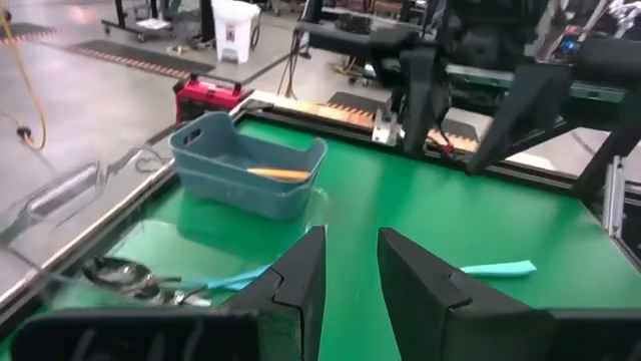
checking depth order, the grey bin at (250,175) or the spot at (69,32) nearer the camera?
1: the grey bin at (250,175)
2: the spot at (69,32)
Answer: 1
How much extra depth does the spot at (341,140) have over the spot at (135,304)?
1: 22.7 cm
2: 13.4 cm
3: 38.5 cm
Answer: 3
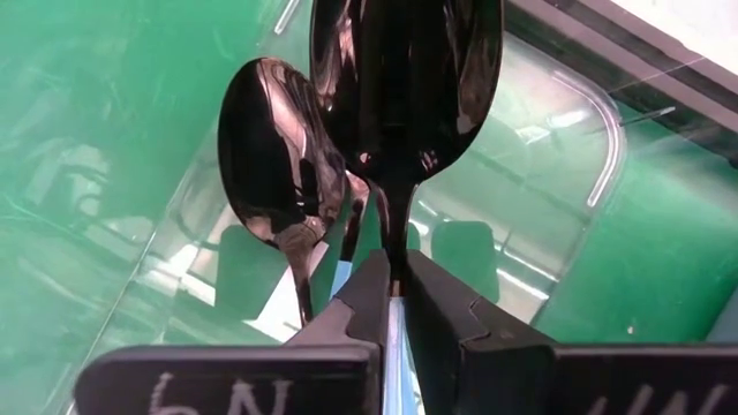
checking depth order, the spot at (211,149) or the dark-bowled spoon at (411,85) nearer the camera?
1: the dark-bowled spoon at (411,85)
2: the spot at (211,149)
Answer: 1
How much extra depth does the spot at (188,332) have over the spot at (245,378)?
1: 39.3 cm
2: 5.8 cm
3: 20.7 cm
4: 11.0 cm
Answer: 4
